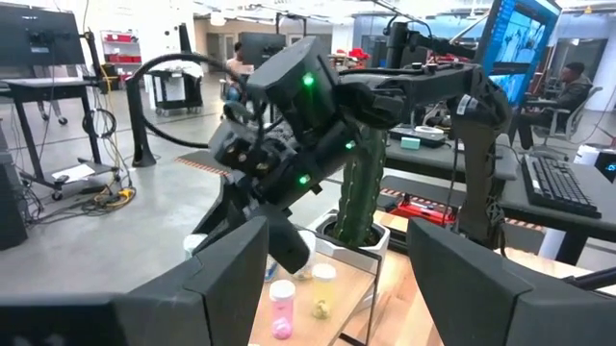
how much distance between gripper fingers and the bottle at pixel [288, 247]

162mm

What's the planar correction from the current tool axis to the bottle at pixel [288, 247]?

left by 30mm; down by 91mm

